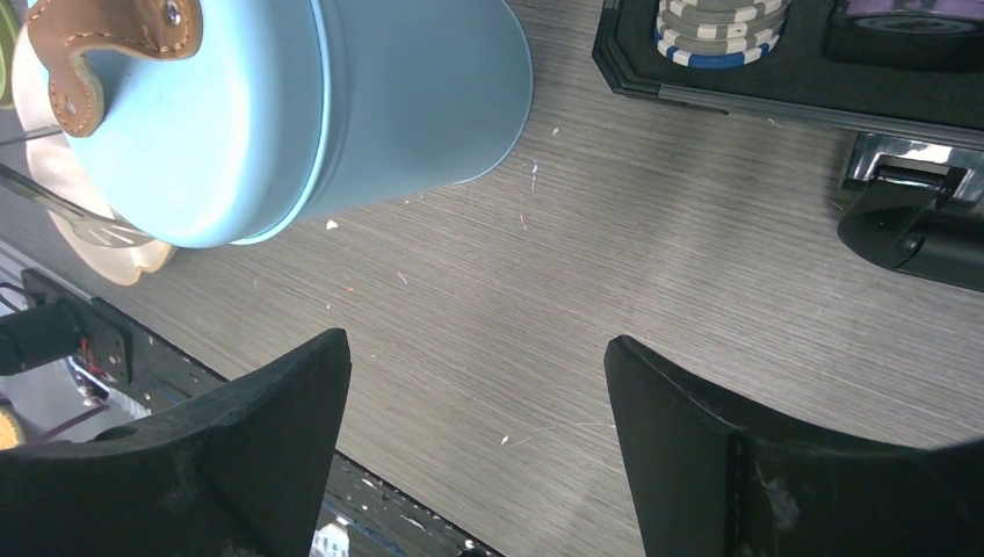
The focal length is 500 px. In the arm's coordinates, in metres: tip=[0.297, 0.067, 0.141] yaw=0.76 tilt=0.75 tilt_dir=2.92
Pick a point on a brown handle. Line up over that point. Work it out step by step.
Brown handle: pixel (149, 29)
Going straight down, the gripper lands at: (595, 258)
Gap right in the image: about -0.063 m
Gap up in the image: about 0.083 m
Image right, in the arm's axes = (cos(yaw), sin(yaw)) = (cos(0.76), sin(0.76)) = (0.725, 0.689)
Image up, in the arm's axes = (-sin(yaw), cos(yaw)) = (-0.689, 0.725)
Move = gap right * image right + gap up * image up = -0.063 * (0.725, 0.689) + 0.083 * (-0.689, 0.725) = (-0.103, 0.017) m
New position = tip + move = (0.297, 0.067) + (-0.103, 0.017) = (0.194, 0.084) m
Length of the move = sqrt((-0.103)^2 + 0.017^2) = 0.104 m
Lined up to begin with (within 0.02 m)? 0.104 >= 0.02, so no
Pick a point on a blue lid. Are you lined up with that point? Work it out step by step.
Blue lid: pixel (203, 151)
Going straight down, the gripper lands at: (595, 258)
Gap right in the image: about -0.062 m
Gap up in the image: about 0.056 m
Image right, in the arm's axes = (cos(yaw), sin(yaw)) = (cos(0.76), sin(0.76)) = (0.725, 0.689)
Image up, in the arm's axes = (-sin(yaw), cos(yaw)) = (-0.689, 0.725)
Move = gap right * image right + gap up * image up = -0.062 * (0.725, 0.689) + 0.056 * (-0.689, 0.725) = (-0.084, -0.002) m
New position = tip + move = (0.297, 0.067) + (-0.084, -0.002) = (0.213, 0.065) m
Length of the move = sqrt((-0.084)^2 + (-0.002)^2) = 0.084 m
Lined up (within 0.02 m)? 0.084 >= 0.02, so no
